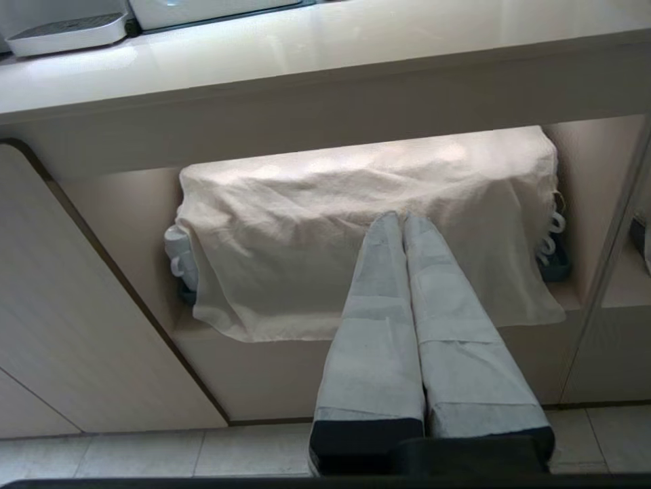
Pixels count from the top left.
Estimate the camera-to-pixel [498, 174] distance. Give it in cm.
75.9

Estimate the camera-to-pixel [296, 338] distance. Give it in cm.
88.2

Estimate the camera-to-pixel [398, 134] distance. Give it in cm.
56.9

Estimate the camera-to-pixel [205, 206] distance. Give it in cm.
92.5

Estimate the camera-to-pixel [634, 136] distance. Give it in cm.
55.5

